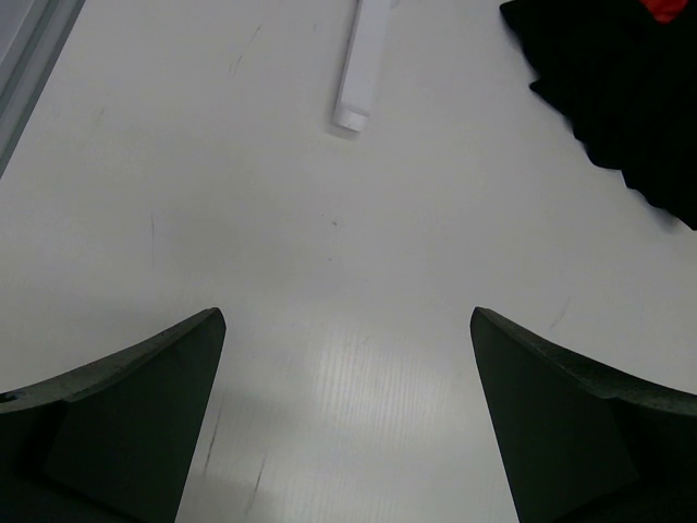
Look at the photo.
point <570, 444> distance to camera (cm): 8.5
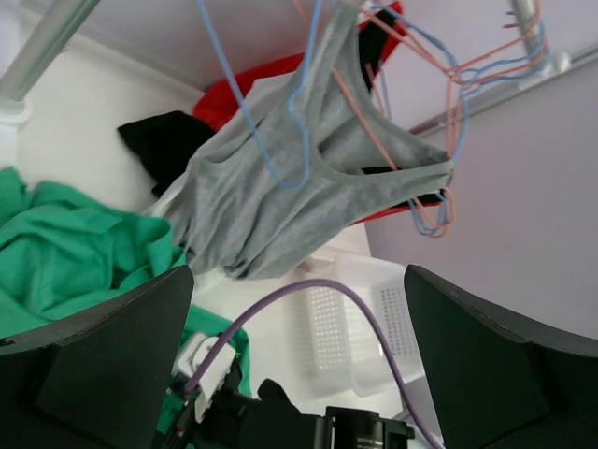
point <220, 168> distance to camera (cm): 48.1
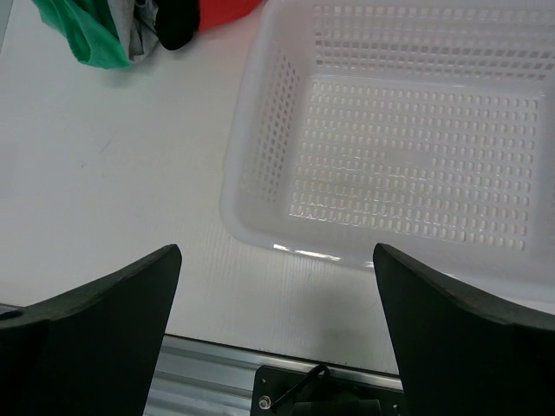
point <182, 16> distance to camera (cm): 42.6
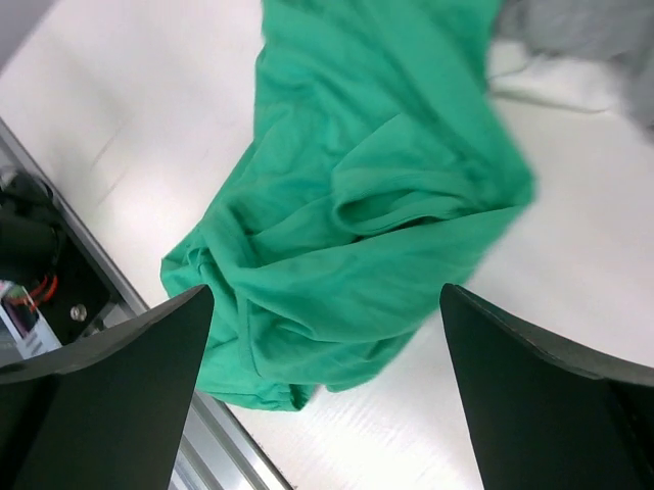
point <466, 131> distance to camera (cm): 26.3
